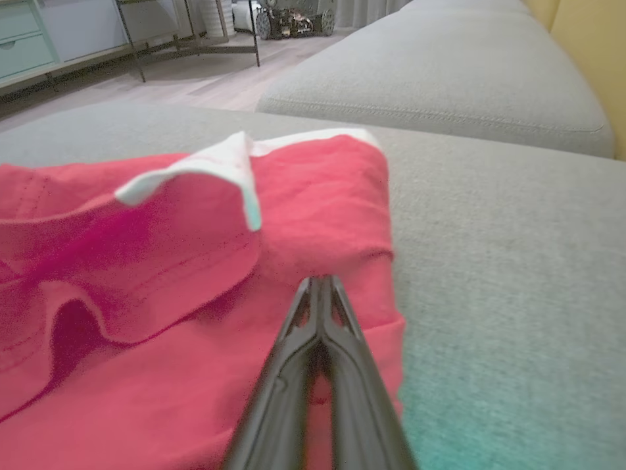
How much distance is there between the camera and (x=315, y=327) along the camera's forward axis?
80 mm

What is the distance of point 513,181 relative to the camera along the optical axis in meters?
0.22

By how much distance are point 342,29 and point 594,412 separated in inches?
148.25

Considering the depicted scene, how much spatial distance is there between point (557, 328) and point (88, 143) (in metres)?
0.39

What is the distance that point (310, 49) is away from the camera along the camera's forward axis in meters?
2.58

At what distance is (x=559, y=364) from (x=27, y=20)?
8.125 feet

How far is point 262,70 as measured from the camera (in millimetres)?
2140

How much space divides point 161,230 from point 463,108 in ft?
1.56

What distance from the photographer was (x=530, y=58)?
1.886 ft

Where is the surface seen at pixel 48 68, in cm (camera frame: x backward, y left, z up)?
(-181.8, 146.1, 91.8)

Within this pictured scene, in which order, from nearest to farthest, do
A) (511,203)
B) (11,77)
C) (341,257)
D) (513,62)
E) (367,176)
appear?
(341,257)
(367,176)
(511,203)
(513,62)
(11,77)

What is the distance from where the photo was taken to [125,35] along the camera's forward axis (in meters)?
2.20

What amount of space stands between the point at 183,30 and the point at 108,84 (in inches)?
35.98

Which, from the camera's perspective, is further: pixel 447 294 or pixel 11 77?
pixel 11 77

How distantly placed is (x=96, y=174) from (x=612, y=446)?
0.686 ft

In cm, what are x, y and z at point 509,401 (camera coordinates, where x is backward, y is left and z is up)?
(-10.6, -6.8, -5.7)

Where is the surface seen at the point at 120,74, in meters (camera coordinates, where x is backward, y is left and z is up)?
(-2.248, 1.298, 1.076)

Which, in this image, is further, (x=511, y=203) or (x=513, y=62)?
(x=513, y=62)

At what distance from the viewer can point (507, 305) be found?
136mm

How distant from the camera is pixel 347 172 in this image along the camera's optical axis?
128 millimetres

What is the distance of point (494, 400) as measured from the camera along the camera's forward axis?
0.350 feet

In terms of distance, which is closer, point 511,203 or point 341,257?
point 341,257

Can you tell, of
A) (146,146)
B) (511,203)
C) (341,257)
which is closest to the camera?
(341,257)
